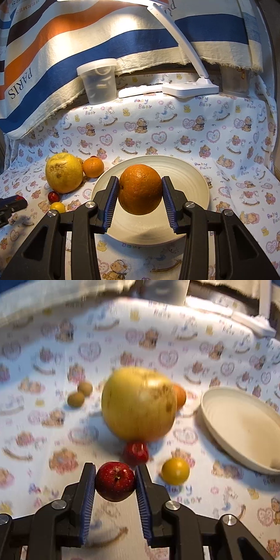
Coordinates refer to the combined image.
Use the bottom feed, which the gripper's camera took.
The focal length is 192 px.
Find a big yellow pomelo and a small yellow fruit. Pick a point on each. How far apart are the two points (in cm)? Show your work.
Big yellow pomelo: pixel (139, 403), depth ≈ 18.0 cm
Small yellow fruit: pixel (175, 471), depth ≈ 16.7 cm
Difference in the image plane ≈ 7.1 cm
Depth difference = 18.0 - 16.7 = 1.3 cm
Total distance = √(difference in the image plane² + depth difference²) = √(7.1² + 1.3²) = 7.2 cm
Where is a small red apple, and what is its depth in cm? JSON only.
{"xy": [114, 481], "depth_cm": 10.5}
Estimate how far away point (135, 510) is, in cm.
15.7
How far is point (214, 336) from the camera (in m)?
0.28
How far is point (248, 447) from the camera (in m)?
0.22
